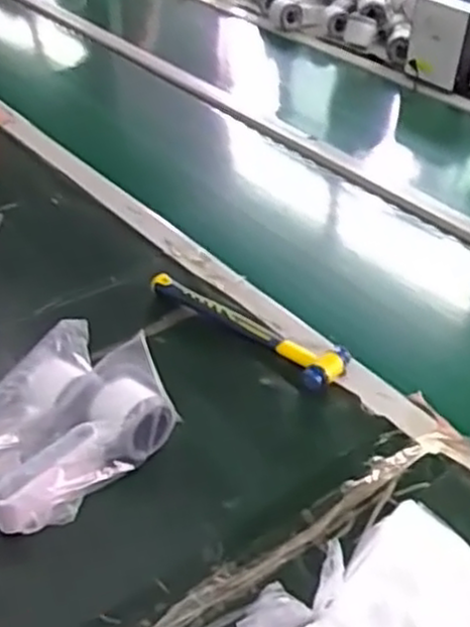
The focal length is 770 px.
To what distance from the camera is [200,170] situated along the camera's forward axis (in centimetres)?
181.3

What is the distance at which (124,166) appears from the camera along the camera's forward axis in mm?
1849

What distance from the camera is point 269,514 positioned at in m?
0.63

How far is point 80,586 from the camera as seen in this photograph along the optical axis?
1.911 feet

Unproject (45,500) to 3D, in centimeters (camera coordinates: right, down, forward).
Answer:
(-14.8, 14.7, 60.3)

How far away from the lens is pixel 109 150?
1.84 meters

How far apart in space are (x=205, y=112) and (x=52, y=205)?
72.2 cm

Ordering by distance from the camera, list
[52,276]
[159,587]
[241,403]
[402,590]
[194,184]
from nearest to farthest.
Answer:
[402,590], [159,587], [241,403], [52,276], [194,184]

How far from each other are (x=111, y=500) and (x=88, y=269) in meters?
0.36

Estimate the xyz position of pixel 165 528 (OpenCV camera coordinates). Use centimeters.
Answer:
(-5.6, 17.5, 62.1)

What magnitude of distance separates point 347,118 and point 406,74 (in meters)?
0.19

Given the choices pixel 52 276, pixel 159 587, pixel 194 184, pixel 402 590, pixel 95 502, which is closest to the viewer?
pixel 402 590

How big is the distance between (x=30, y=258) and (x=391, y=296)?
3.992ft

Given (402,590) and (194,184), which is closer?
(402,590)

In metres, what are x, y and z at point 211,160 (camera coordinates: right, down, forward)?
(-0.054, -0.351, 1.781)

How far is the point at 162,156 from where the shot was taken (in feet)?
5.92

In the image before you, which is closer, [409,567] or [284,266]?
[409,567]

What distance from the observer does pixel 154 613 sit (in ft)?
1.82

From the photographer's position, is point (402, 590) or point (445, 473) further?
point (445, 473)

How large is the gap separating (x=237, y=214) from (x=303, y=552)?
137.8cm

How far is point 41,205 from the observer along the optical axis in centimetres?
103.8

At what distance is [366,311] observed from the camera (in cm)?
199.0

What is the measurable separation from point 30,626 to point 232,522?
171 mm
